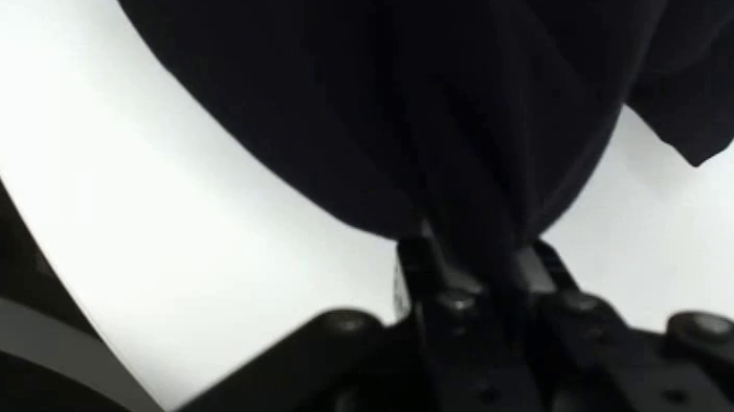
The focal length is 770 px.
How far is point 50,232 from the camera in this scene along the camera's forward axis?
12.88 inches

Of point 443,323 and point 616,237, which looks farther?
point 616,237

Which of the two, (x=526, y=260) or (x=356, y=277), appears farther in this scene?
(x=356, y=277)

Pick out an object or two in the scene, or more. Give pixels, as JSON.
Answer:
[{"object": "cloth", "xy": [387, 15]}]

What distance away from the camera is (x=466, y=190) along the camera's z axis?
0.529ft

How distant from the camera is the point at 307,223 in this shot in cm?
34.3

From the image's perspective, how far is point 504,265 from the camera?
15.0 centimetres

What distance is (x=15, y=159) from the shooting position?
0.32 m

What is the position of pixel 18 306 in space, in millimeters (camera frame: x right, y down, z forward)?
(-276, 80, 598)

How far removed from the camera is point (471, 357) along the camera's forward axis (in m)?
0.11

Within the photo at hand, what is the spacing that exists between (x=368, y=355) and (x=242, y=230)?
0.23 metres

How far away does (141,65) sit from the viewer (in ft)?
1.04

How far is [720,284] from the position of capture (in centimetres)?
37.7

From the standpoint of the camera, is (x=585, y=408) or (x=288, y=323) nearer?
(x=585, y=408)

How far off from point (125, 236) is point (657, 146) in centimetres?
24.2

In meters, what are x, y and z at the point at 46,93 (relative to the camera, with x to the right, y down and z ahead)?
(-0.135, -0.047, 0.315)

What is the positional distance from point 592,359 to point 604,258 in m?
0.26
